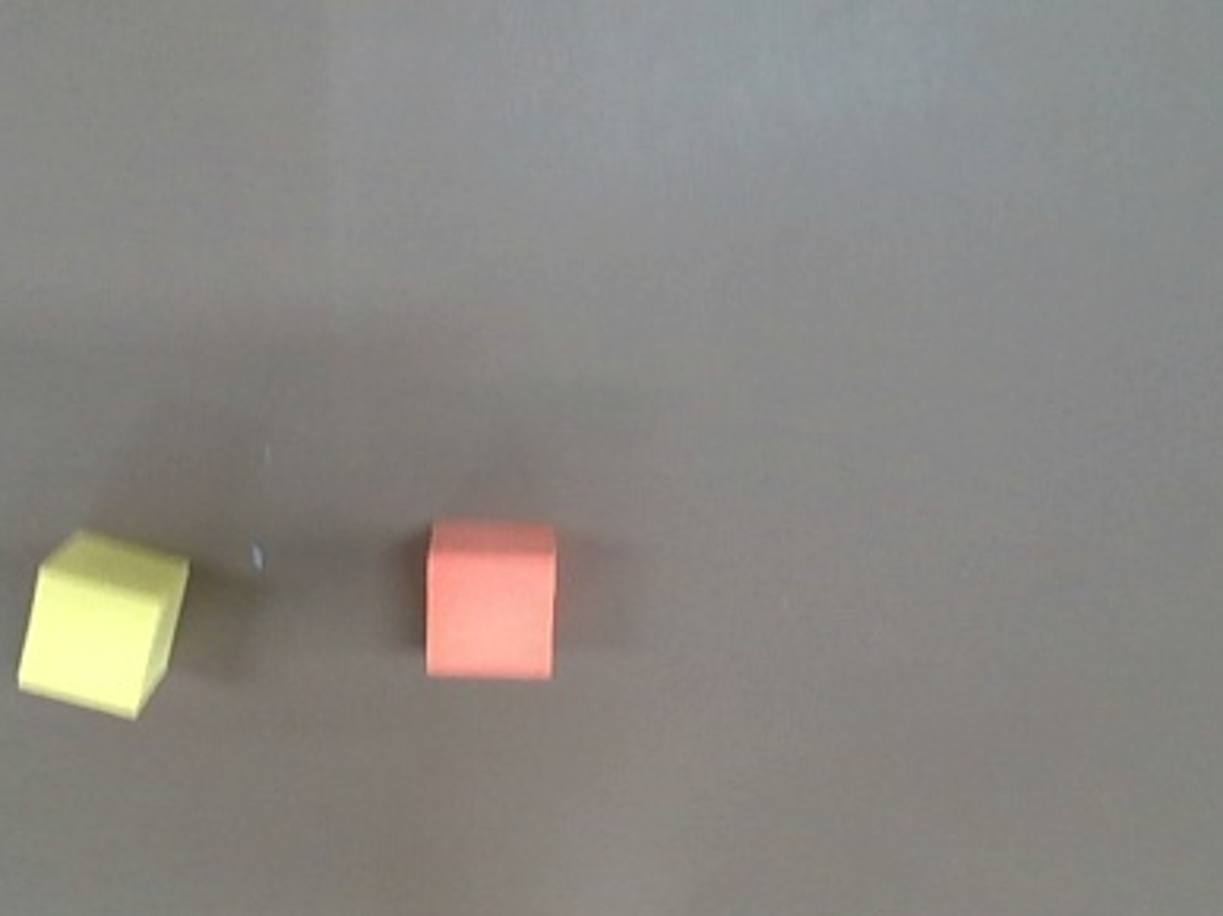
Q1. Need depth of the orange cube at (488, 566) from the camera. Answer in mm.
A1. Depth: 592mm.

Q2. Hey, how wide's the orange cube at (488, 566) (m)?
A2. Approximately 0.061m.

